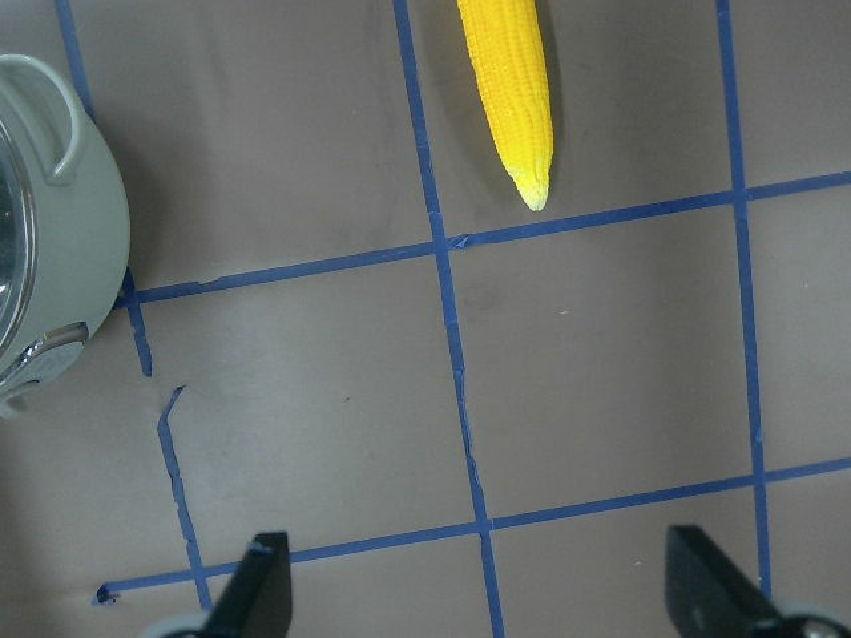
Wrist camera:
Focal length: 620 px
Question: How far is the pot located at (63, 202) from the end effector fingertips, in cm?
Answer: 33 cm, roughly.

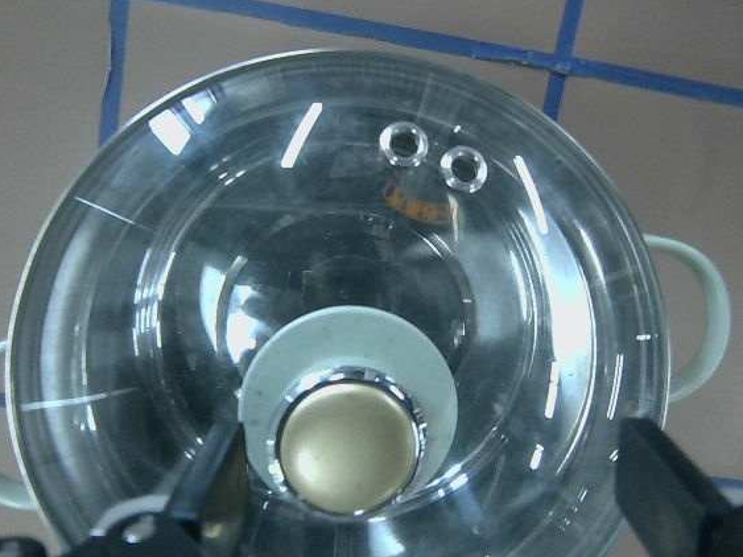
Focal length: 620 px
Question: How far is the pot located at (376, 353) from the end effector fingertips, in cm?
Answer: 4 cm, roughly.

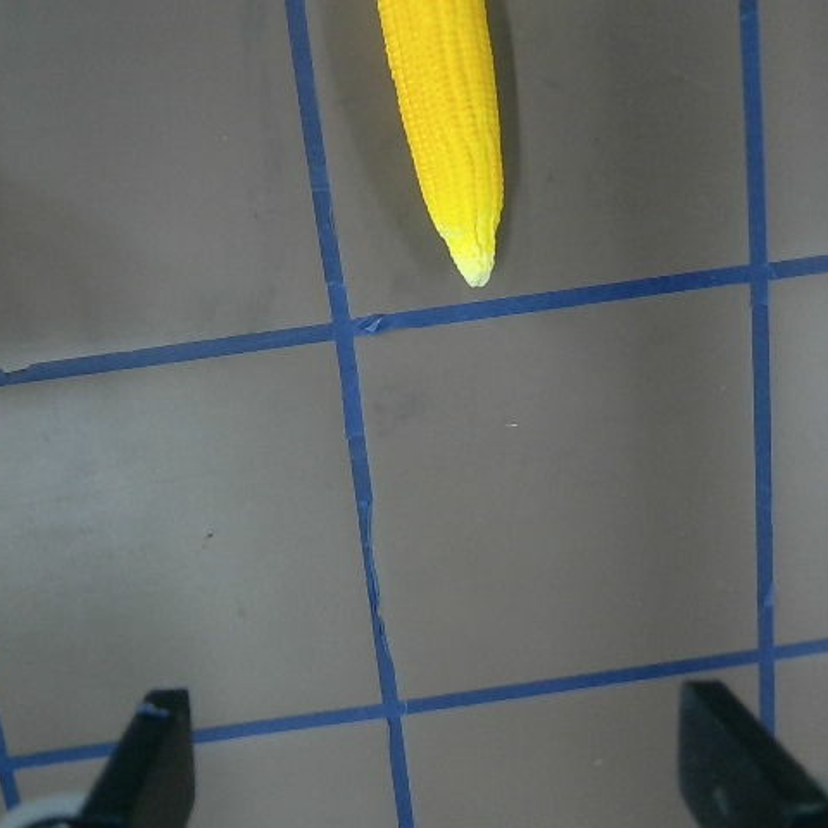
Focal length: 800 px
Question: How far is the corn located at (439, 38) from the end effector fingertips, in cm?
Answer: 32 cm, roughly.

